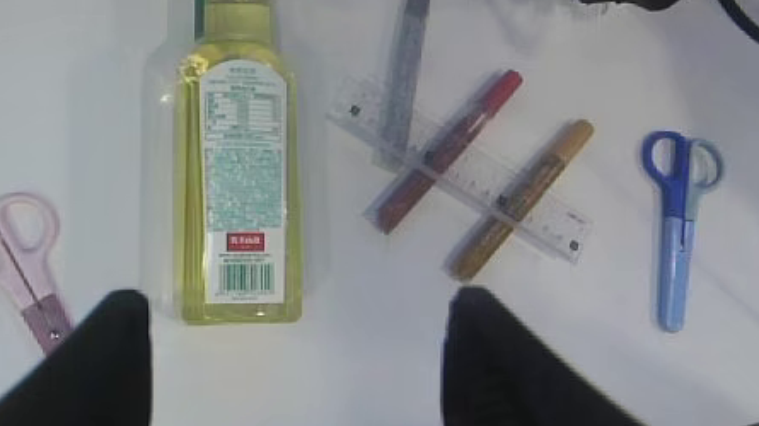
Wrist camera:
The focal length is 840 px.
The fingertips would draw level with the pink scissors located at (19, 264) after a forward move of 269 mm.
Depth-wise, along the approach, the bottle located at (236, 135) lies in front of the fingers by 274 mm.
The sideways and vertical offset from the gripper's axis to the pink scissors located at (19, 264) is 138 mm left and 145 mm down.
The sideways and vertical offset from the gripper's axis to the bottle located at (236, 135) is 27 mm left and 77 mm down.
